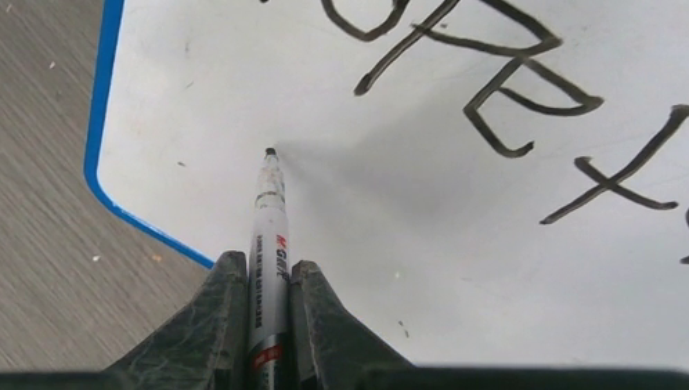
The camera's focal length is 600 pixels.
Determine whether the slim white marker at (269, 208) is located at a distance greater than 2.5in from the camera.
yes
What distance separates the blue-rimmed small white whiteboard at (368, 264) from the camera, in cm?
about 22.9cm
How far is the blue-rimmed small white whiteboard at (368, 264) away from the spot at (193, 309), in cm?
about 12.9cm
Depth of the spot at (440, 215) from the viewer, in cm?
about 19.9cm
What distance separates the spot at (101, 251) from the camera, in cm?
about 27.7cm
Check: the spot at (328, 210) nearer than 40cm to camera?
yes
